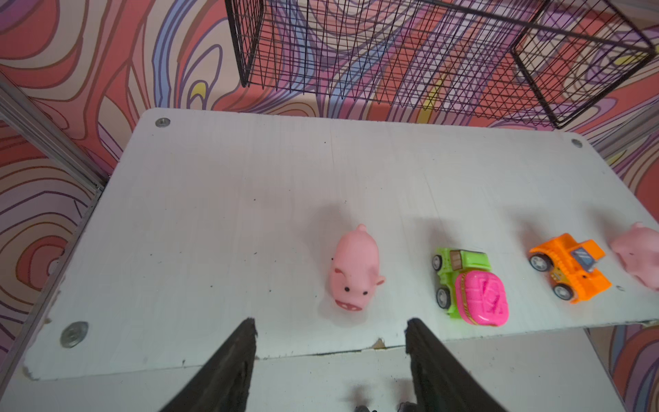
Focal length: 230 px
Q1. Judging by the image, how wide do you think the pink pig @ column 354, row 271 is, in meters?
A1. 0.033 m

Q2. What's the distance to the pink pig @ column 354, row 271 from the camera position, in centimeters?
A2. 14.0 cm

